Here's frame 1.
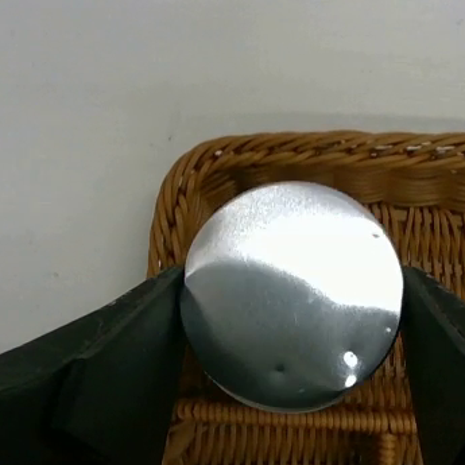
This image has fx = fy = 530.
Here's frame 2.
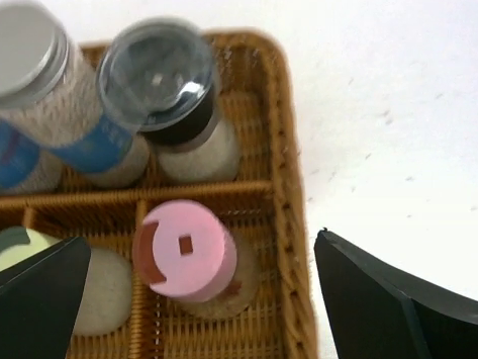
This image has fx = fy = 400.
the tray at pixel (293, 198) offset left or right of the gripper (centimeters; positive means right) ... 5.4
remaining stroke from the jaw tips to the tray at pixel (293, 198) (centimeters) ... 7.2
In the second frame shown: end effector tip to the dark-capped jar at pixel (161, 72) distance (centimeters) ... 9.5
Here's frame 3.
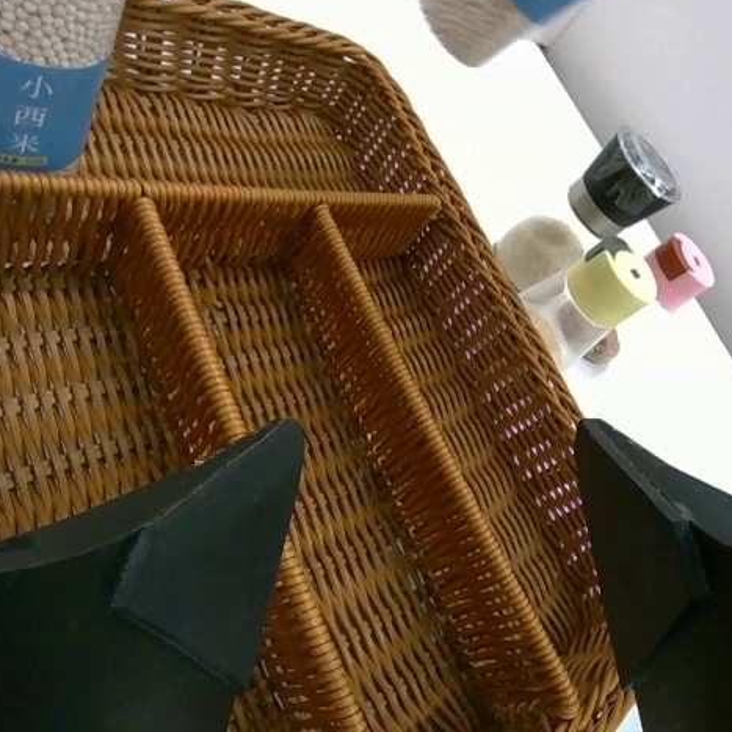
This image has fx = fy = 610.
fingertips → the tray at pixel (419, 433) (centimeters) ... 12.4
